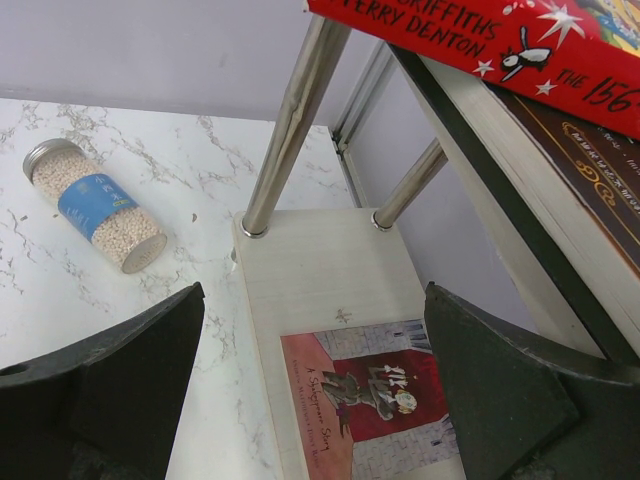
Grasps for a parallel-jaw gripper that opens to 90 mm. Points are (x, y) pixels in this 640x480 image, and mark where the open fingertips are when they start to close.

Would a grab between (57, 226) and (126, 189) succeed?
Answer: Yes

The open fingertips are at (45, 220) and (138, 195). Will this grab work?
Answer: Yes

